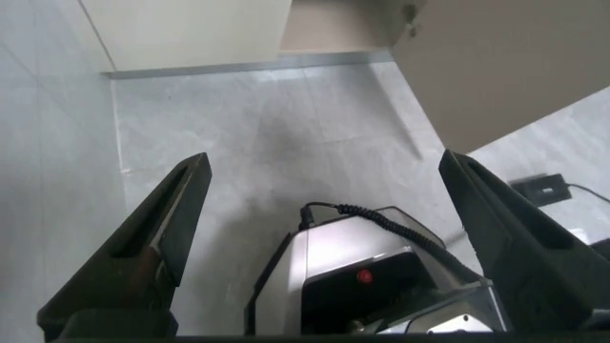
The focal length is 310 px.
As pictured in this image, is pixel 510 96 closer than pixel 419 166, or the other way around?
pixel 510 96

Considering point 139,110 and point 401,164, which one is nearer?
point 139,110

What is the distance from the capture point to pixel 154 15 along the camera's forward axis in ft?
1.98

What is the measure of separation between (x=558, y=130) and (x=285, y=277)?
4.317 ft

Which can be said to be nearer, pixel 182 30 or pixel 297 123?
pixel 182 30

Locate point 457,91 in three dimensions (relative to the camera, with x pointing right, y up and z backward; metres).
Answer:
(0.403, 0.225, -0.812)

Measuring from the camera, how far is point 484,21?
2.252 feet

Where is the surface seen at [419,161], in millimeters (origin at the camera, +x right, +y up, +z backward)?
(380, 51, -1016)

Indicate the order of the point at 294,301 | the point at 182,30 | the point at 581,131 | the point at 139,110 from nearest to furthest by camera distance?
the point at 294,301 < the point at 182,30 < the point at 139,110 < the point at 581,131

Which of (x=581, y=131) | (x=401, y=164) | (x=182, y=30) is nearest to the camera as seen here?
(x=182, y=30)

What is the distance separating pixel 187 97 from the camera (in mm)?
866

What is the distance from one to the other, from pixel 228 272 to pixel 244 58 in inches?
21.42

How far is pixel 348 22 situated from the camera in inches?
37.82

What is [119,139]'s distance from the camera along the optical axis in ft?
2.58

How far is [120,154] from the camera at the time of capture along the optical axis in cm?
77.7

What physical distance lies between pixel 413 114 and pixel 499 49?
0.40 m

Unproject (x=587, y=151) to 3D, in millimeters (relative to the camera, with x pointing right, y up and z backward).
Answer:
(1160, 108, -1250)

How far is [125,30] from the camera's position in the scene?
61.5cm

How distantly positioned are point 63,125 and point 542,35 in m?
0.91

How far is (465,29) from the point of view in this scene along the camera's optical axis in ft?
2.40

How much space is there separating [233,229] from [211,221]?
0.06 metres

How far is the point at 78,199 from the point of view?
1.779 ft

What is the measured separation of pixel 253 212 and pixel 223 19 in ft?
1.53
